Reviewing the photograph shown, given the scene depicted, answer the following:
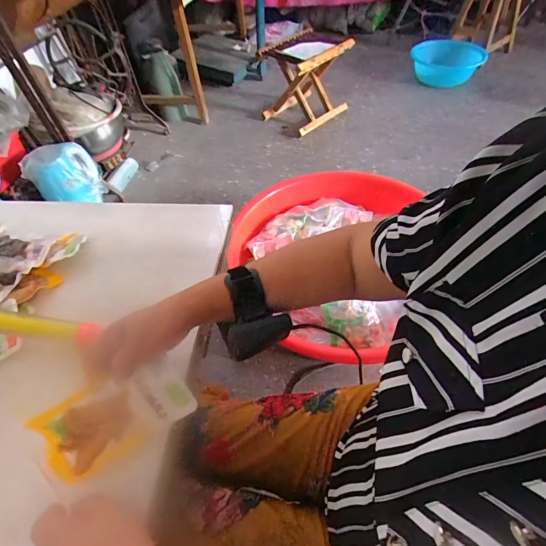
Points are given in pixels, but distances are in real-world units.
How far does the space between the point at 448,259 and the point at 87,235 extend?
52.2 cm

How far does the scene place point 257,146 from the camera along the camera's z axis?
1505 millimetres

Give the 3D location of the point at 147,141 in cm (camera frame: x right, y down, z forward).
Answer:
(-62.0, -65.1, 162.5)

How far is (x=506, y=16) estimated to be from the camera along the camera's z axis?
197.8cm

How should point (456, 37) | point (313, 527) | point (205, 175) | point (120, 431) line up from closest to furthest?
point (120, 431), point (313, 527), point (205, 175), point (456, 37)

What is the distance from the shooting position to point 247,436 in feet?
1.400

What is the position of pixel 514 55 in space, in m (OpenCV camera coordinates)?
(1.311, -1.179, 1.783)

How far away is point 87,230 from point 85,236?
0.054 feet

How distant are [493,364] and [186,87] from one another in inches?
70.08

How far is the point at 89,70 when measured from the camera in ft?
4.445

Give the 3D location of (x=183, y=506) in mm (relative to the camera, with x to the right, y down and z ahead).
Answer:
(-103, 269, 378)

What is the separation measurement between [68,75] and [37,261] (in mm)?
1338

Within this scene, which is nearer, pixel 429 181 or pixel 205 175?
pixel 429 181

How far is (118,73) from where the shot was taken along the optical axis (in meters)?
1.355

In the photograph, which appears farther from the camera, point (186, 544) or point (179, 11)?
point (179, 11)

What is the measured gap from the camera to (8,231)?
549 mm

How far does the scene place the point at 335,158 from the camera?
145.1 centimetres

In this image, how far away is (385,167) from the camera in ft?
4.252

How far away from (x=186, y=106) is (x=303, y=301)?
1.557 meters

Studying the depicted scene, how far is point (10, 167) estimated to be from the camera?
1.083 metres

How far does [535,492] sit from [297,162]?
1366 mm

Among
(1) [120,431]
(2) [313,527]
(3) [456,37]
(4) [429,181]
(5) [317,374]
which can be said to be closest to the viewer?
(1) [120,431]

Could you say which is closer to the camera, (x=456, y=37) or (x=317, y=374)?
(x=317, y=374)
